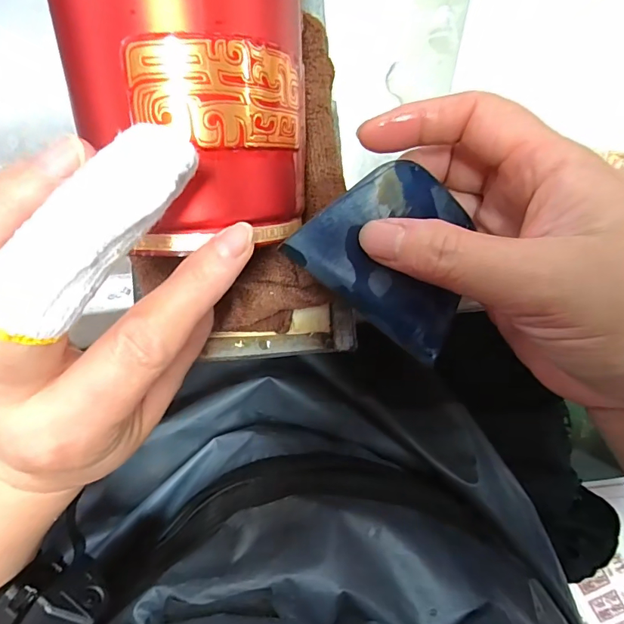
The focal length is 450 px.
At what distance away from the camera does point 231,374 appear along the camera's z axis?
0.369m

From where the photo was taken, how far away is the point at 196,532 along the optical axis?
0.894ft

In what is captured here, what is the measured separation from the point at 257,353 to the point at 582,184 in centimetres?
15.6

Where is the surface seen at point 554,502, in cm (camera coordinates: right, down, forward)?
(18.3, 14.4, 33.9)

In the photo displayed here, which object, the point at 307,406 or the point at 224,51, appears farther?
the point at 307,406

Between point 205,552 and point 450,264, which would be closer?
point 450,264

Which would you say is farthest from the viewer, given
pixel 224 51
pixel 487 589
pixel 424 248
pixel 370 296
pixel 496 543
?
pixel 496 543

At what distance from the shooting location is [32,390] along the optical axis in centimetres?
12.9

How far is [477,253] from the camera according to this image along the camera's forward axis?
0.143 metres

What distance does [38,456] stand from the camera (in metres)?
0.132

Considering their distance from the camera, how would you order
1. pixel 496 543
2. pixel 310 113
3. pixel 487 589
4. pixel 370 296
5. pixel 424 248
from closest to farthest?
pixel 424 248 < pixel 370 296 < pixel 310 113 < pixel 487 589 < pixel 496 543

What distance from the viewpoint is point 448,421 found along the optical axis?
0.303 metres

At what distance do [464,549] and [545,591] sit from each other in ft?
0.248

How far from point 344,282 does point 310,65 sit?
0.104 metres

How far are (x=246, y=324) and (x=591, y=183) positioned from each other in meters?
0.146

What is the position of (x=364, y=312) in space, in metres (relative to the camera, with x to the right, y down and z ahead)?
(0.020, 0.000, 0.174)

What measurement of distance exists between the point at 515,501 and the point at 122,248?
289mm

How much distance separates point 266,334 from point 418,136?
116mm

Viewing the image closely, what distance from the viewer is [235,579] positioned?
220mm

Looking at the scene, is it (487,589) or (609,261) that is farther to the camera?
(487,589)

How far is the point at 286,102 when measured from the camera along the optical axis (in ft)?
0.483

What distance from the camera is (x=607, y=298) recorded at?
0.428ft

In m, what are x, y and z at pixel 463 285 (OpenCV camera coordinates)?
(0.050, -0.009, 0.147)
